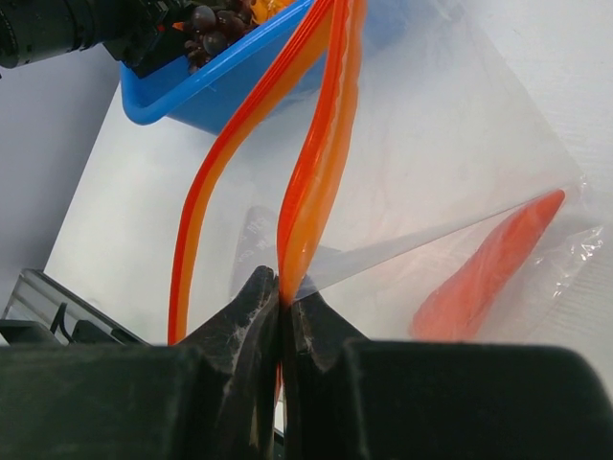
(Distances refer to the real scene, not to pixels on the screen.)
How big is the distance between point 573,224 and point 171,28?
37.9 centimetres

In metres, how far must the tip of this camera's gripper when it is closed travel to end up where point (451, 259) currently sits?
0.235

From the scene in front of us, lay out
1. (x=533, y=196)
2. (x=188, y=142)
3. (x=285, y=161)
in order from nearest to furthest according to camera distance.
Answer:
(x=533, y=196) → (x=285, y=161) → (x=188, y=142)

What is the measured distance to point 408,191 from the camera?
0.377m

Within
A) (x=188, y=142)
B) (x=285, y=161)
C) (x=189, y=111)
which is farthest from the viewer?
(x=188, y=142)

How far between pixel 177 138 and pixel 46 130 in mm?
242

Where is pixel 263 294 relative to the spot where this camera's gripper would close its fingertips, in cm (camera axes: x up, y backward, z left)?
(0.0, 3.5, 0.3)

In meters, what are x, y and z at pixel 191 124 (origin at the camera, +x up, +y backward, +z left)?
(0.113, -0.436, 0.124)

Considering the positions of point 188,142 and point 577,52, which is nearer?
point 577,52

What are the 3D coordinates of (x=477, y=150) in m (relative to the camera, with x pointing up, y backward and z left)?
(0.068, -0.359, -0.146)

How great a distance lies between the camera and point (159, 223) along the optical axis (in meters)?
0.530

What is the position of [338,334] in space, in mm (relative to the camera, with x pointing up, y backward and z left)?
(-22, -88, -7)

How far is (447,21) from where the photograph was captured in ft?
1.309

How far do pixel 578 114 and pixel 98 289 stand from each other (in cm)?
58.0

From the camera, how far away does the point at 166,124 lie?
1.865 ft

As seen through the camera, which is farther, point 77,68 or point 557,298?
point 77,68

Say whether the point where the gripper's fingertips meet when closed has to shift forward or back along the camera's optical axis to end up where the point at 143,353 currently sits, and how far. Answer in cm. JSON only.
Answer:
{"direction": "back", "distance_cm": 11.5}

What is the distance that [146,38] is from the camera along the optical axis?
1.186 ft

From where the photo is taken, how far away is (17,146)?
594 mm

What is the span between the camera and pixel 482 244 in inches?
13.28

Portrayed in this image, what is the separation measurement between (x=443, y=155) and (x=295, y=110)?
176 mm

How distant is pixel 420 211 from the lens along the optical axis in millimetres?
367

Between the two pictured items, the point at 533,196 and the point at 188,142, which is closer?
the point at 533,196

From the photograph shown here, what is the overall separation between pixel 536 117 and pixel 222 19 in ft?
0.988

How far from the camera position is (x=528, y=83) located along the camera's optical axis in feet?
1.161

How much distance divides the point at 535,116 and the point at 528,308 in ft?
0.512

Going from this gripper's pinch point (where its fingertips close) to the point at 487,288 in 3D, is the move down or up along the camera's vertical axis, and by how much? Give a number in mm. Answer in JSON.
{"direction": "down", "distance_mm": 28}
